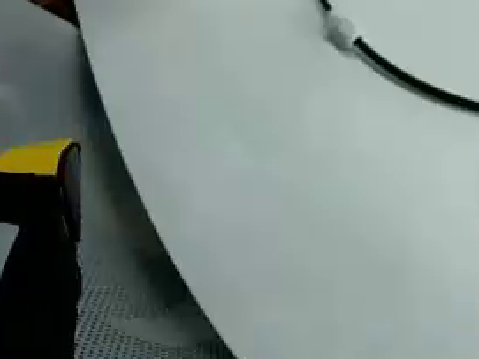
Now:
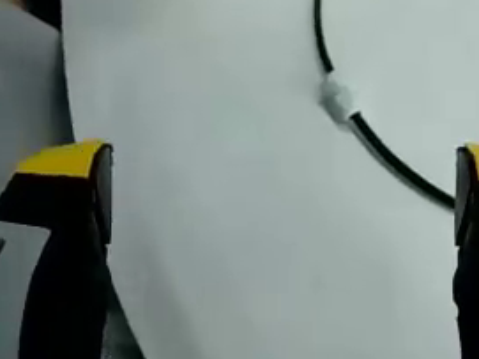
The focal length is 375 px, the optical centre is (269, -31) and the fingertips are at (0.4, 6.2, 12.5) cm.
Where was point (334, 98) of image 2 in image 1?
[337, 30]
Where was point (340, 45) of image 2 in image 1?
out of view
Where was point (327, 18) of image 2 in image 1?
out of view
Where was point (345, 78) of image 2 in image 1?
[344, 13]
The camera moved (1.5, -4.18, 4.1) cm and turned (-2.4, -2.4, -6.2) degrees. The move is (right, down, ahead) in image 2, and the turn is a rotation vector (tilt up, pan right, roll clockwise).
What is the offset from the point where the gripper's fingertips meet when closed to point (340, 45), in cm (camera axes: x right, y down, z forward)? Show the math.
Same point in image 1: out of view, so can't triangulate
Depth ≈ 27.3 cm
Right of the camera ≈ 5.3 cm
Down from the camera ≈ 5.7 cm
Offset = (right, down, depth) − fingertips = (5.3, 5.7, 27.3) − (0.4, 6.2, 12.5) = (4.9, -0.5, 14.8) cm
If I closed now, would that point be between the fingertips? no
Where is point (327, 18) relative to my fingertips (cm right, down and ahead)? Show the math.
Same point in image 1: out of view, so can't triangulate
Depth ≈ 29.6 cm
Right of the camera ≈ 4.7 cm
Down from the camera ≈ 4.0 cm
Offset = (right, down, depth) − fingertips = (4.7, 4.0, 29.6) − (0.4, 6.2, 12.5) = (4.3, -2.2, 17.1) cm
If I closed now, would that point be between the fingertips? no
